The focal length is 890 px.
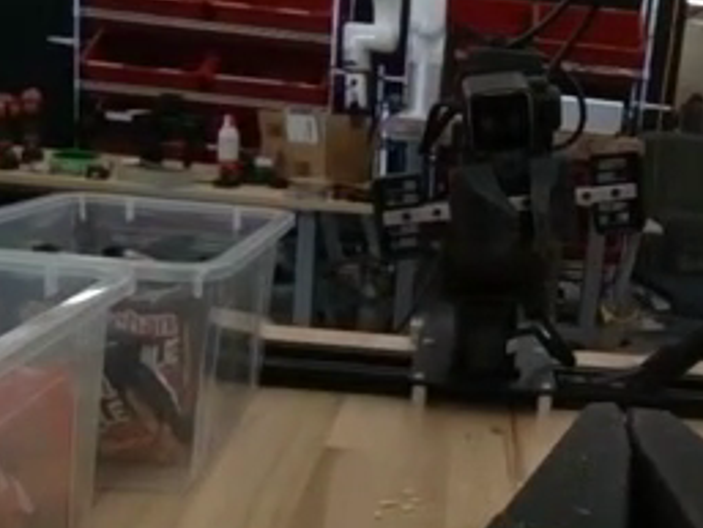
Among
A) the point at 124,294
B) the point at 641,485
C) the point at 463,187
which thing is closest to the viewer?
the point at 641,485

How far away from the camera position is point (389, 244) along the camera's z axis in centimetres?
62.9

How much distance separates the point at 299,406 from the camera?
0.73m

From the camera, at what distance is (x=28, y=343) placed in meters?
0.39

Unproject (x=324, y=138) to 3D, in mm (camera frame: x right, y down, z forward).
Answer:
(-72, -403, 2961)

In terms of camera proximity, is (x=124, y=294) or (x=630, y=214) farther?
(x=630, y=214)

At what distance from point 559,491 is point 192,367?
1.623ft

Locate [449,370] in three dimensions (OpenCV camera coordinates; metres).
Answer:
(0.084, 0.090, 0.750)

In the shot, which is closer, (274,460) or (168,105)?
(274,460)

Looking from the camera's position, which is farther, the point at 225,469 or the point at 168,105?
the point at 168,105

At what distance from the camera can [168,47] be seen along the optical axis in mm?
3538

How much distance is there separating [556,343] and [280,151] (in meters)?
2.36

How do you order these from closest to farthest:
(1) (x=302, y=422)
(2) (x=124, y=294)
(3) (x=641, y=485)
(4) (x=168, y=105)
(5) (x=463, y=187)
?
(3) (x=641, y=485) → (2) (x=124, y=294) → (5) (x=463, y=187) → (1) (x=302, y=422) → (4) (x=168, y=105)

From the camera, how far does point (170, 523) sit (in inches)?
21.15

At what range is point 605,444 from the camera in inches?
3.49

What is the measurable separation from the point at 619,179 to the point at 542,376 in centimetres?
20.4

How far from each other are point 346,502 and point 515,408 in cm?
22.6

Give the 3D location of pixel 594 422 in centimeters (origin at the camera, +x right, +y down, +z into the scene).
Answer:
(2.7, 1.8, 9.5)

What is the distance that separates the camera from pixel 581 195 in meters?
0.61

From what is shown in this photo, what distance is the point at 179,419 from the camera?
0.57 meters

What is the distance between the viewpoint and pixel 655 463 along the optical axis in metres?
0.08

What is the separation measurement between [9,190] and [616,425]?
10.124 ft

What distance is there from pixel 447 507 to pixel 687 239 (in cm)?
342.0
